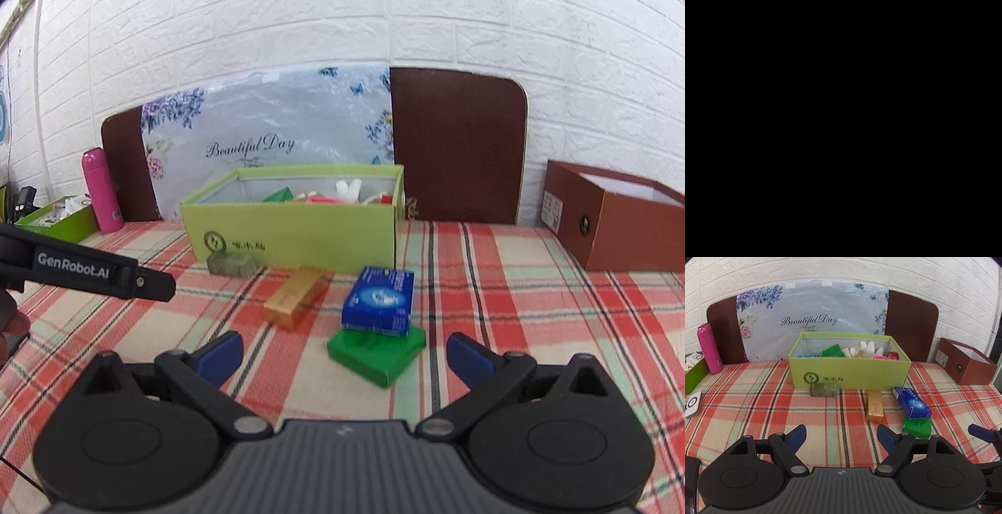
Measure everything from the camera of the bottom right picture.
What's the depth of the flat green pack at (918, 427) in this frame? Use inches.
10.0
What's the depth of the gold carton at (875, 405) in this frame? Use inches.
11.3
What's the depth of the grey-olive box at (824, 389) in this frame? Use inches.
12.5
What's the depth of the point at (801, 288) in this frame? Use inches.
13.1
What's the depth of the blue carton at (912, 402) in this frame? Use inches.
11.2
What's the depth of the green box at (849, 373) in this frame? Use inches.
12.8
